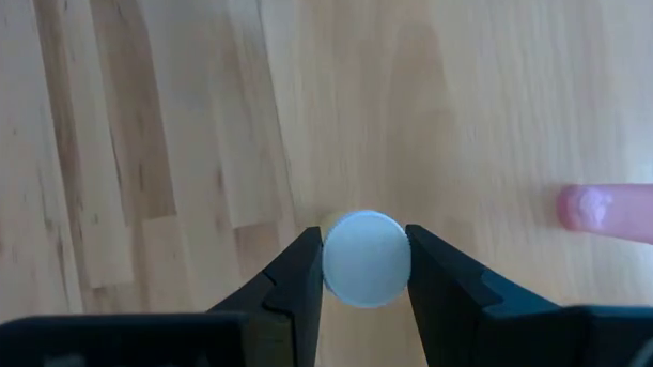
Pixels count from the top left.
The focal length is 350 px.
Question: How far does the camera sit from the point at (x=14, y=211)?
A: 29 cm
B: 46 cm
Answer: A

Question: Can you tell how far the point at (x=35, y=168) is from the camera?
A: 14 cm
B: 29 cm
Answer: B

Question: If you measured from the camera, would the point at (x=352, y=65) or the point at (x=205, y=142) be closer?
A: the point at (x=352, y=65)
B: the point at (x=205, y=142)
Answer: A

